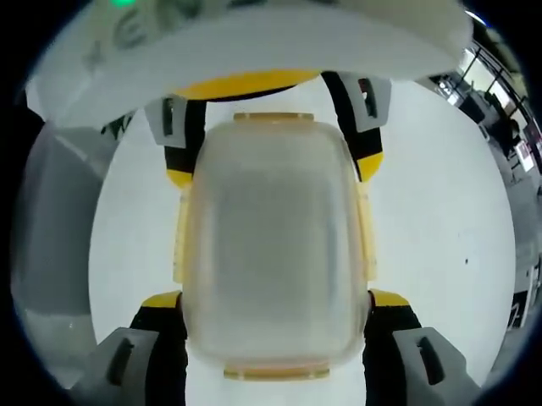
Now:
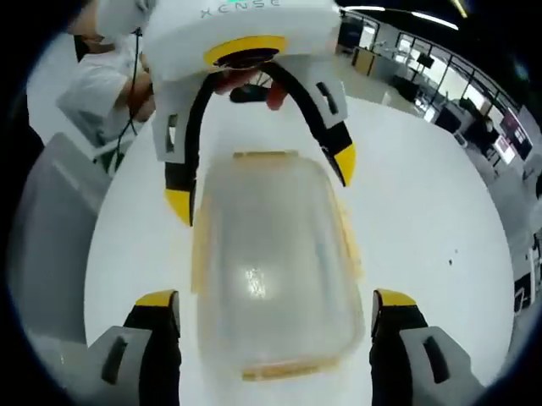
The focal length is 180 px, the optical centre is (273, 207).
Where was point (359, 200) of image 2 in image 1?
[379, 180]
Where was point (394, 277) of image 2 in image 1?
[404, 273]
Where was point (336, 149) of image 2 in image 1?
moved
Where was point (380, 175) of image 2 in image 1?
[403, 155]
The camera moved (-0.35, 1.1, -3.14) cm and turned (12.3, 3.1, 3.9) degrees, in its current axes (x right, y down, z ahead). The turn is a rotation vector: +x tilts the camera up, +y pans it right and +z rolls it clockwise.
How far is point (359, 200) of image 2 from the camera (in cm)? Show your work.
Match in image 1: (379, 180)
Lens distortion: too large to triangulate
Depth ≈ 23.2 cm
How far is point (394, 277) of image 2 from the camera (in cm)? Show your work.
Match in image 1: (404, 273)
Lens distortion: too large to triangulate
Depth ≈ 17.6 cm
